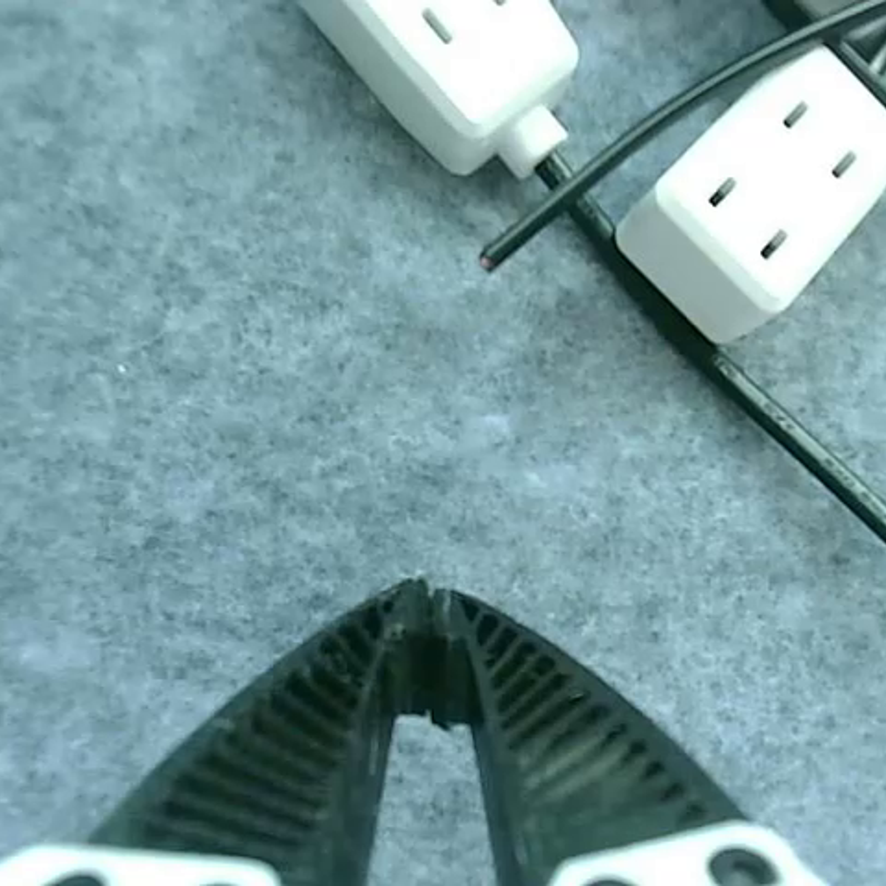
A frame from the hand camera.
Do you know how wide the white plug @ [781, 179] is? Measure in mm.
29 millimeters

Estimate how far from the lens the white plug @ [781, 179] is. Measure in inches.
6 inches

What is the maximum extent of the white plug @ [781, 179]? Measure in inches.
2 inches

